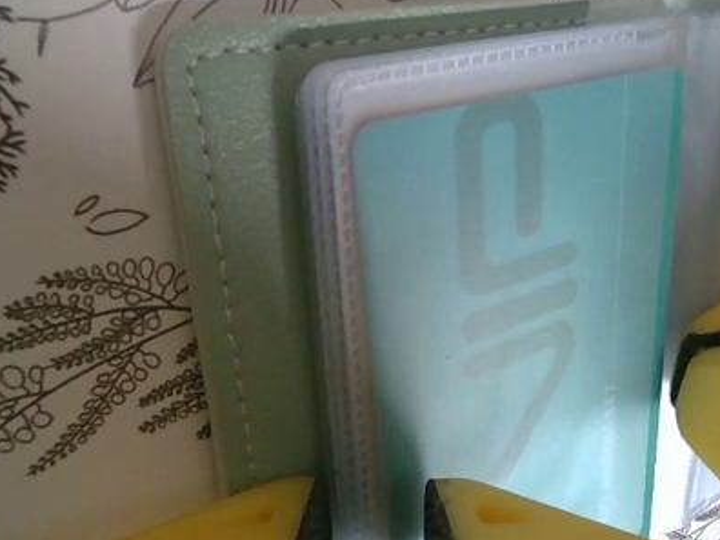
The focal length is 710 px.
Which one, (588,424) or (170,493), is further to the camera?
(588,424)

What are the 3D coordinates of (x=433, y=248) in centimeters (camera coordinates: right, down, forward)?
(0.9, -0.3, 8.8)

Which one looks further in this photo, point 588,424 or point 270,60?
point 588,424

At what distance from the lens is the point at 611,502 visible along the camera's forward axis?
0.414ft

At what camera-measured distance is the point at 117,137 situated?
7.2 cm

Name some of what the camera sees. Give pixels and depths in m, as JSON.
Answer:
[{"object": "grey-green card holder", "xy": [233, 231], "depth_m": 0.080}, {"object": "teal credit card", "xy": [504, 286], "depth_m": 0.096}]

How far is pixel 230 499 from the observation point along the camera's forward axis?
0.273 feet

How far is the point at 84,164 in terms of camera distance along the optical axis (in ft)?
0.23

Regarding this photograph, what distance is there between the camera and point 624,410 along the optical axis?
120 mm

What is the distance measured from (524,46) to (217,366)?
55 mm

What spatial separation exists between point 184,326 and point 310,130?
0.087 ft

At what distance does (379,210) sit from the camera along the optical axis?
82 millimetres

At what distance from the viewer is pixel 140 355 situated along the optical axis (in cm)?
8.0

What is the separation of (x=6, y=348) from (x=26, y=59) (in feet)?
0.09

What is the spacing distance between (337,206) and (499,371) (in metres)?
0.04

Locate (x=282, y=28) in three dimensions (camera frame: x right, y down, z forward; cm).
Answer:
(-0.8, -2.6, 7.6)

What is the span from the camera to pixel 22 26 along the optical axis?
64 millimetres
